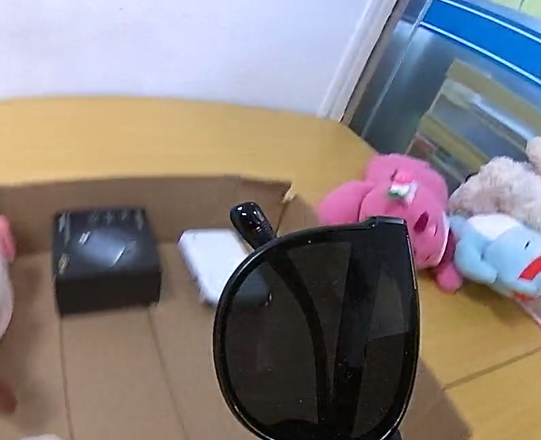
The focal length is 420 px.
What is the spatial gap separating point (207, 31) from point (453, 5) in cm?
56.1

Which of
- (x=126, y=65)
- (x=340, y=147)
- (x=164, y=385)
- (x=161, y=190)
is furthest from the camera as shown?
(x=340, y=147)

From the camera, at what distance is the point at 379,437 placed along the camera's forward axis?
0.092 m

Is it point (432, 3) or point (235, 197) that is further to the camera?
point (432, 3)

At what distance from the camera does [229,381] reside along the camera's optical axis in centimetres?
9.5

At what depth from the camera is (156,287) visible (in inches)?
14.31

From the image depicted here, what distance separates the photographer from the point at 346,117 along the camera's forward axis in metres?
1.096

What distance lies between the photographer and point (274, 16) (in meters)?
0.873

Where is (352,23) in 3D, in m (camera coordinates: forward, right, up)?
(0.950, 0.175, 0.496)

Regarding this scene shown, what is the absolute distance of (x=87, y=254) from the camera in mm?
344

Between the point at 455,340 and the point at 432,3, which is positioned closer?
the point at 455,340

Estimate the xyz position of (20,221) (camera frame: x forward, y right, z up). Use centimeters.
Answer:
(36.6, -24.9, 1.5)

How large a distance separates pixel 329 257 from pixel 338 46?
3.273ft

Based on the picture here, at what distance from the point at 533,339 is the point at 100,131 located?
77.6cm

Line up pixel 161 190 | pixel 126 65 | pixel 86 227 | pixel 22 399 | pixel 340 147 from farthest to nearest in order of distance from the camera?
pixel 340 147
pixel 126 65
pixel 161 190
pixel 86 227
pixel 22 399

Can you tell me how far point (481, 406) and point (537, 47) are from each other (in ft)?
2.332

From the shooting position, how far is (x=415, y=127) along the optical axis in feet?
3.221

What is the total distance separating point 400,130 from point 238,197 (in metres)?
0.686

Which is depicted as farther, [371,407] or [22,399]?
[22,399]

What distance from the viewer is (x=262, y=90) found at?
98.3 centimetres

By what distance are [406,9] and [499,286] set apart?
2.499ft

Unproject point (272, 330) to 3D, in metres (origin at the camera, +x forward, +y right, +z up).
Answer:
(0.095, 0.000, -0.025)

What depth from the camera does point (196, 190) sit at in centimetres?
44.7
